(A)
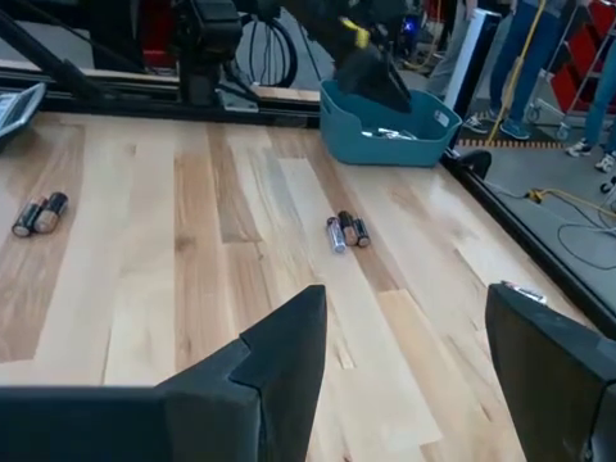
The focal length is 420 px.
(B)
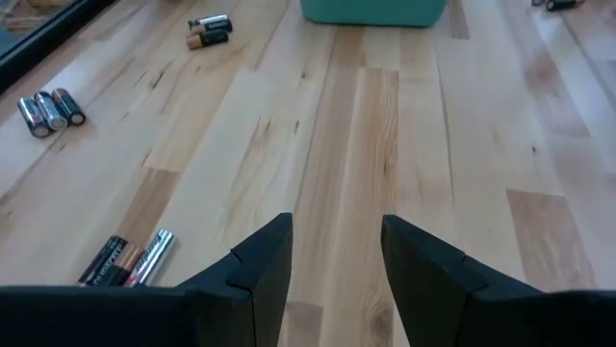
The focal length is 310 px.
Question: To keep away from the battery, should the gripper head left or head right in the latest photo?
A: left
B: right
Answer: B

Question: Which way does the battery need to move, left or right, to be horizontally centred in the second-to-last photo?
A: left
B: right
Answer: B

